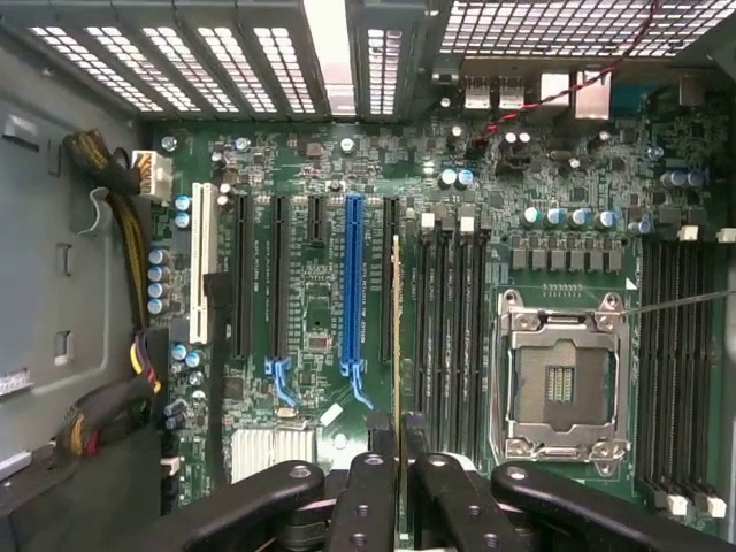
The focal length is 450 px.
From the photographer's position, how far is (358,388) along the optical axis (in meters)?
0.242

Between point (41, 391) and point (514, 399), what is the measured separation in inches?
8.94

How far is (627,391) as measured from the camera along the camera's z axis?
0.821 feet

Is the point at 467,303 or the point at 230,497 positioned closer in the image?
the point at 230,497

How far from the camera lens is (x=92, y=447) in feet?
0.622

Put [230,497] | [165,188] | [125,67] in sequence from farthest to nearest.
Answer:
1. [165,188]
2. [125,67]
3. [230,497]

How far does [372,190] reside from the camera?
0.253 meters

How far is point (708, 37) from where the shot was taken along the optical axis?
194 mm

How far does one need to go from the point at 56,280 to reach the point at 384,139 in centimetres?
17.5

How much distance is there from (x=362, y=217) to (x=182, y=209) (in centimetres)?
9.9

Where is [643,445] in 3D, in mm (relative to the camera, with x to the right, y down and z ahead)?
(153, 91, 248)

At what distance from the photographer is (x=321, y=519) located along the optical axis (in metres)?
0.096

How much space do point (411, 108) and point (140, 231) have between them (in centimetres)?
16.1

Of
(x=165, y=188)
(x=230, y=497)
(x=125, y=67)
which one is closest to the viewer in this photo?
(x=230, y=497)

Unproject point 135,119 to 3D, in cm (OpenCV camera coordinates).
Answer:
(-12.8, -9.0, 24.8)

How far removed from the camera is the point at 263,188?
0.255 metres

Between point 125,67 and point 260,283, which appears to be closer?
point 125,67

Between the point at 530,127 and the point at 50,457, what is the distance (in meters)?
0.280

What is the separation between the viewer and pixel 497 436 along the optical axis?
0.826 ft

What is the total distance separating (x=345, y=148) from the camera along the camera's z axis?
0.825ft

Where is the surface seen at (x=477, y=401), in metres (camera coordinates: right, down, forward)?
(0.061, 0.066, 0.250)

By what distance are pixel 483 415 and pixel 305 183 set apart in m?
0.164

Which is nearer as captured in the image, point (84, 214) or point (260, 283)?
point (84, 214)
